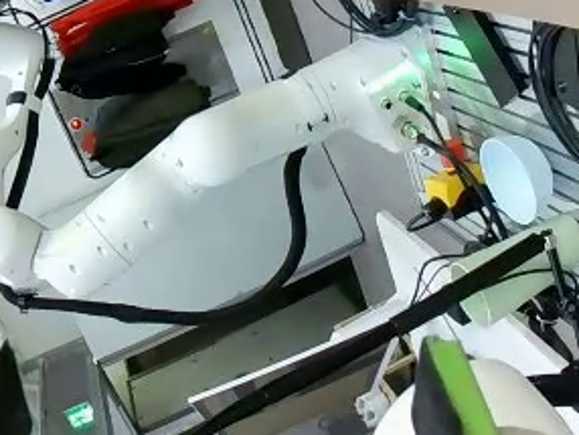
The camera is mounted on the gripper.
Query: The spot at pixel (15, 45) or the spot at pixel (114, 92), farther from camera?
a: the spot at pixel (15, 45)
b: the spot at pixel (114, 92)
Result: b
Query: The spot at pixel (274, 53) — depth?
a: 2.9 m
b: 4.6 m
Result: b
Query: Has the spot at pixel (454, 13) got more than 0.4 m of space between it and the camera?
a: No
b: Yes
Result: b
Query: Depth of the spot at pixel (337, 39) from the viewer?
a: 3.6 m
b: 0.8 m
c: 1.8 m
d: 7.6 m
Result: a
